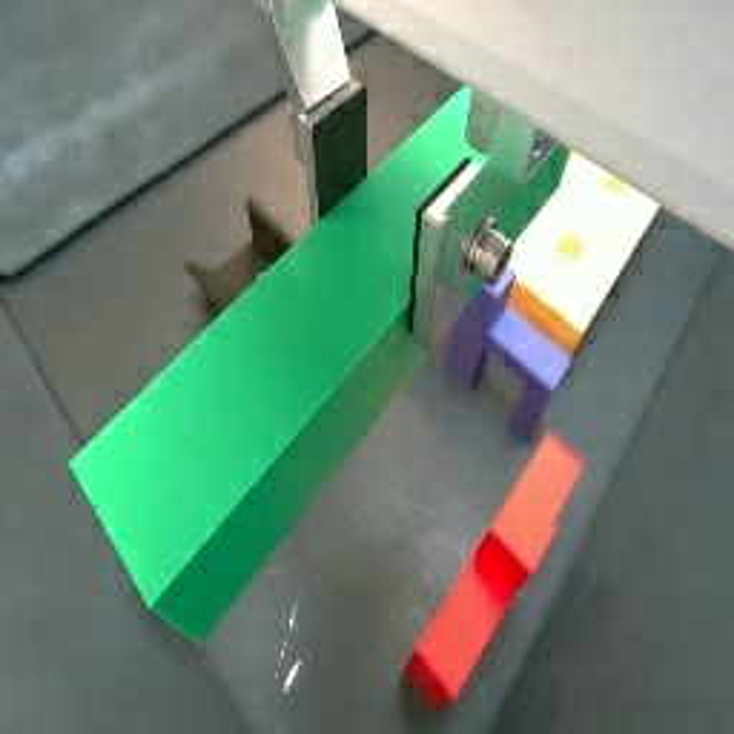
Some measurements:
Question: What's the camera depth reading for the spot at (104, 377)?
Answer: 16.7 in

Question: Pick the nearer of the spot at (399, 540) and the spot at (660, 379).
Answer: The spot at (399, 540)

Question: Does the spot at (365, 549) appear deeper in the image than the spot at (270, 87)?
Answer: No

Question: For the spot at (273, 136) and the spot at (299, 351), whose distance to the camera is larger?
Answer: The spot at (273, 136)

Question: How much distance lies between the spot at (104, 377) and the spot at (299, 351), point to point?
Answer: 14.4 in

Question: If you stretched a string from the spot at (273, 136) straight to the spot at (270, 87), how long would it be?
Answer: 2.6 in

